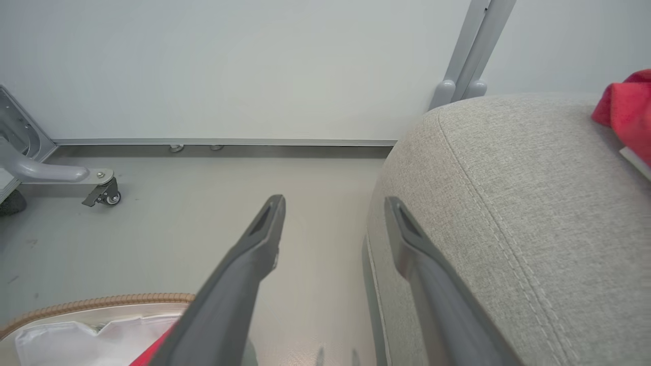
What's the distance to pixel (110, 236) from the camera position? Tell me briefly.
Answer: Roughly 0.518 m from the viewpoint.
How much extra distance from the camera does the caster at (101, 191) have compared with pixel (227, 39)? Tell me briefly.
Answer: It's 0.082 m deeper.
